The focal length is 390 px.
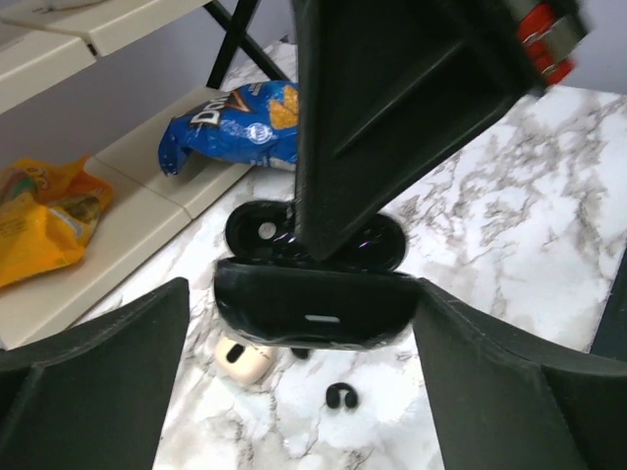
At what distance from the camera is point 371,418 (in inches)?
12.05

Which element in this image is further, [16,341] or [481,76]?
[16,341]

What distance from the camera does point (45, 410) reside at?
7.1cm

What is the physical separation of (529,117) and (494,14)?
50.7 cm

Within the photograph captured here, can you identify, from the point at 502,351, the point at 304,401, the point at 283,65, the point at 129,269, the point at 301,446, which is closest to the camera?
the point at 502,351

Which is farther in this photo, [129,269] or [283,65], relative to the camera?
[283,65]

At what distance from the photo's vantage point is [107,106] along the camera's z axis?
615mm

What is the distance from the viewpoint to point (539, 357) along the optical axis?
0.074m

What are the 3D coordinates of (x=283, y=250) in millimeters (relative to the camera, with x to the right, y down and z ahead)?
(-10, 5, 136)

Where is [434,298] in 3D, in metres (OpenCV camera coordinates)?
(0.039, 0.020, 0.122)

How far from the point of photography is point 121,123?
0.642m

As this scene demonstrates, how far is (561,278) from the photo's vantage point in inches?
14.02

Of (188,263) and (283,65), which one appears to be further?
(283,65)

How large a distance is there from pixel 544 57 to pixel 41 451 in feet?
0.456

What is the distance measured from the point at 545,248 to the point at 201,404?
360mm

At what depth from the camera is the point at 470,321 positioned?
9.9 centimetres

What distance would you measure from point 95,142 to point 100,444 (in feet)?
2.099

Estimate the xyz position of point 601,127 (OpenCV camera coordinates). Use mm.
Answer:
(364, -135, 482)

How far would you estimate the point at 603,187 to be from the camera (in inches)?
16.49

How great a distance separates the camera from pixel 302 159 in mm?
124

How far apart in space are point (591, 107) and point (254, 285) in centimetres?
58.7

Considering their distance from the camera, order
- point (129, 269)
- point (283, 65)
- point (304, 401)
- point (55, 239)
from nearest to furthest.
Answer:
point (304, 401)
point (55, 239)
point (129, 269)
point (283, 65)

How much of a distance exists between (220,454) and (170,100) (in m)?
0.595
